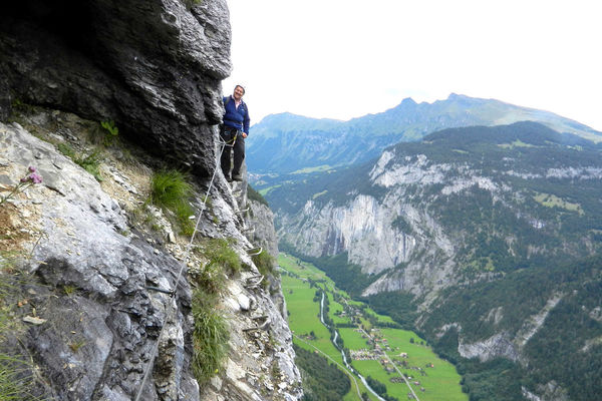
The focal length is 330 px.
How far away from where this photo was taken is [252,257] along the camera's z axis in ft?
40.1

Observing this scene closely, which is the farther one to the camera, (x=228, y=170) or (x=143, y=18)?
(x=228, y=170)

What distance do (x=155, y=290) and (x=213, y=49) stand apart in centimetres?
646

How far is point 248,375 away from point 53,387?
4.30 metres

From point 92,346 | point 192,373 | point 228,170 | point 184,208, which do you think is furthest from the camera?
point 228,170

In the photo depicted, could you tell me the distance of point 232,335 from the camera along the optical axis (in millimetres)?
7410

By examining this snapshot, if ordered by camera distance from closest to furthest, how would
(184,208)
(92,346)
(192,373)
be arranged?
(92,346) → (192,373) → (184,208)

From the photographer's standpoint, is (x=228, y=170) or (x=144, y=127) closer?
(x=144, y=127)

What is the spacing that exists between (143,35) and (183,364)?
6840 mm

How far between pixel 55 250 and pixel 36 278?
1.47 feet

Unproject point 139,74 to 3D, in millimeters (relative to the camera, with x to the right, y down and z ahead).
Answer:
(-3764, -2943, 7625)

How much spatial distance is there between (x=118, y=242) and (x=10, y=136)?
2390mm

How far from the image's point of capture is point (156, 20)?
23.0 feet

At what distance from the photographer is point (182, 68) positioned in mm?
8242

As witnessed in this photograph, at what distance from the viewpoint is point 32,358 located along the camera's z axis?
313cm

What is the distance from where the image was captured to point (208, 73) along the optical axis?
350 inches

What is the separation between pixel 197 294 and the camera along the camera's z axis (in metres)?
6.88

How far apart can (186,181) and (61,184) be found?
4.52m

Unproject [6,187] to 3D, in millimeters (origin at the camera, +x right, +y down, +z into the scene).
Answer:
(-3851, -164, 4266)

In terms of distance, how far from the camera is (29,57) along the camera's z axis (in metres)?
6.48

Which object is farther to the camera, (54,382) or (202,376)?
(202,376)

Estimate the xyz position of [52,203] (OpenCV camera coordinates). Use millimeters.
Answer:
(-3503, 35, 4602)

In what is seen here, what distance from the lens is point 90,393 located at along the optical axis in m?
3.54
